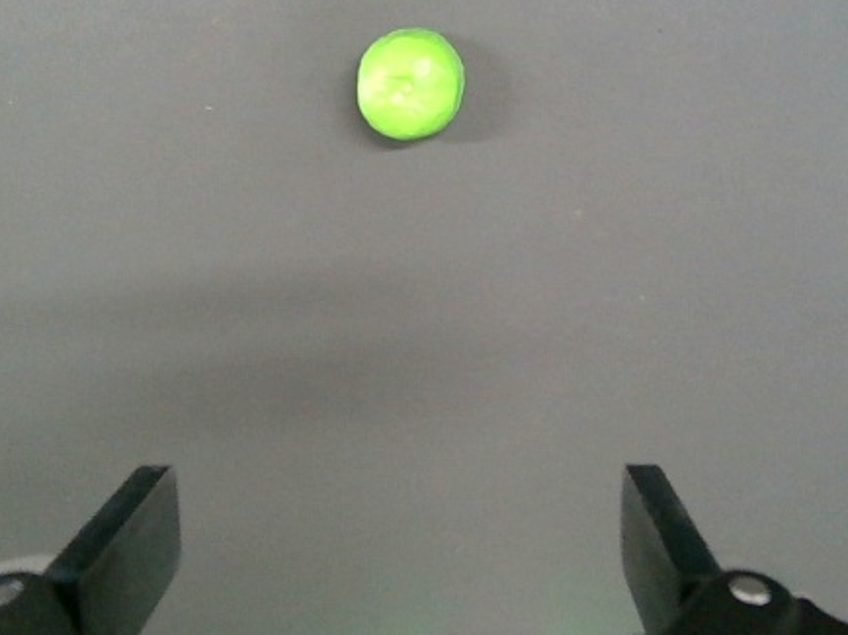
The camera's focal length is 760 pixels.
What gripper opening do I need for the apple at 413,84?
0.072 m.
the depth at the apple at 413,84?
0.478 m.
